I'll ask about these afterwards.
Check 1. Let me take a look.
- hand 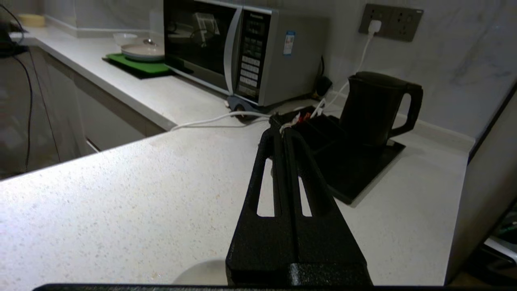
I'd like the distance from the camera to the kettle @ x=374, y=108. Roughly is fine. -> 629 mm
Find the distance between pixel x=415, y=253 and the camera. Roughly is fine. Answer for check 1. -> 424 mm
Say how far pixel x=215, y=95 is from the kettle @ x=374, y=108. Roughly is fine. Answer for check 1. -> 509 mm
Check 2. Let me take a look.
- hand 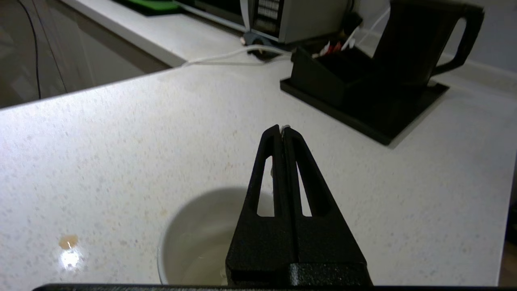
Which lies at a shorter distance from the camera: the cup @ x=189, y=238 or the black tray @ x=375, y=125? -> The cup
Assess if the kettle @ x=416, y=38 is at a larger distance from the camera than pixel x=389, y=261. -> Yes
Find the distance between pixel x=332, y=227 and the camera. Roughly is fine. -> 80 mm
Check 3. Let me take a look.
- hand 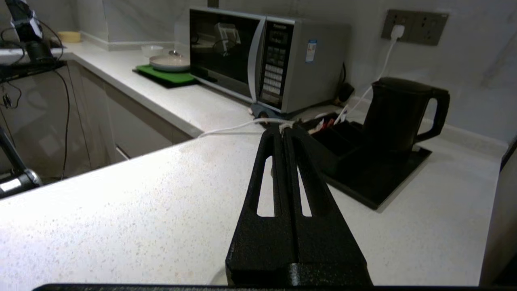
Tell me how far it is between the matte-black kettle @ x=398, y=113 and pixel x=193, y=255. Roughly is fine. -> 546 mm
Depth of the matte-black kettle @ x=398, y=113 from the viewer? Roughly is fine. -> 627 mm
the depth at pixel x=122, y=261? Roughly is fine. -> 350 mm
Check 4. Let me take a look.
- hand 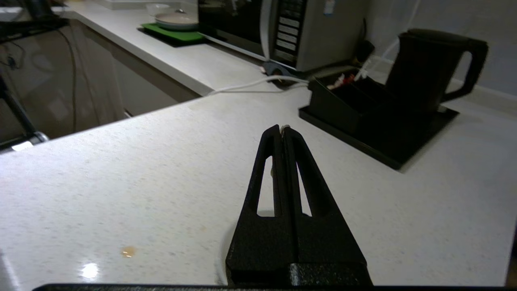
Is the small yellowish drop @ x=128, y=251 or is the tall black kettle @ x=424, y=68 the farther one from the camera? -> The tall black kettle
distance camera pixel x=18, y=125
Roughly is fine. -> 1135 mm
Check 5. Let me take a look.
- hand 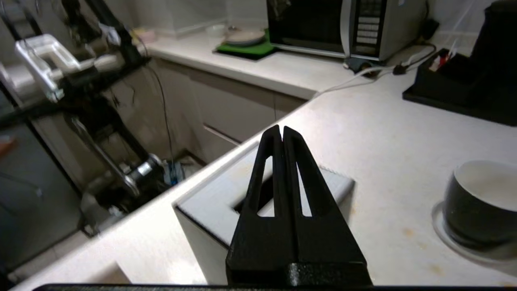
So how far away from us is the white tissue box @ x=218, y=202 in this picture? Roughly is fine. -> 254 mm
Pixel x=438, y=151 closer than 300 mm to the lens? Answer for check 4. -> No
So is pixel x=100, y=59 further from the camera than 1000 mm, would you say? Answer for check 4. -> Yes
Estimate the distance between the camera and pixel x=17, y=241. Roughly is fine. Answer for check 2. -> 236 mm
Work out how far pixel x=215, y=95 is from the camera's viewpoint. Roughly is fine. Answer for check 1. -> 897 mm
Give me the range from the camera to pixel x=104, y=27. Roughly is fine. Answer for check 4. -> 1081 mm
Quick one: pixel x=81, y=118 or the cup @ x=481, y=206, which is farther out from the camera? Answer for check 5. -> Pixel x=81, y=118
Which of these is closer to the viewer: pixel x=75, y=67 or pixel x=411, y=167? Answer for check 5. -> Pixel x=411, y=167
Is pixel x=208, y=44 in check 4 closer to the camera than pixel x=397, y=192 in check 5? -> No
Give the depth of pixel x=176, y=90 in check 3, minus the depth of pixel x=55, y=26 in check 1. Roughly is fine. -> -481 mm
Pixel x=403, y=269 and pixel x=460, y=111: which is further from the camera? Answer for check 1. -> Pixel x=460, y=111
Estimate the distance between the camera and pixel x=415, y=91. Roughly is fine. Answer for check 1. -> 629 mm
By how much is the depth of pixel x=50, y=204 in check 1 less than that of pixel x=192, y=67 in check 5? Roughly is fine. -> 898 mm
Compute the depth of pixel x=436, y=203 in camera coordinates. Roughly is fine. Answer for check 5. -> 418 mm
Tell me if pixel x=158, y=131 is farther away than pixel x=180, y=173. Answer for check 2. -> Yes
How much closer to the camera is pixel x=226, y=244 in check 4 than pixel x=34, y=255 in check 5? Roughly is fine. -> 1137 mm
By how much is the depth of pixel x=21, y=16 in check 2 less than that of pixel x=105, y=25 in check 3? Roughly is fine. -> 190 mm
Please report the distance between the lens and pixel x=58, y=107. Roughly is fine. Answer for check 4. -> 1462 mm
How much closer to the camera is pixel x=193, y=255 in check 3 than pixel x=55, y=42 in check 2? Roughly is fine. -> 963 mm
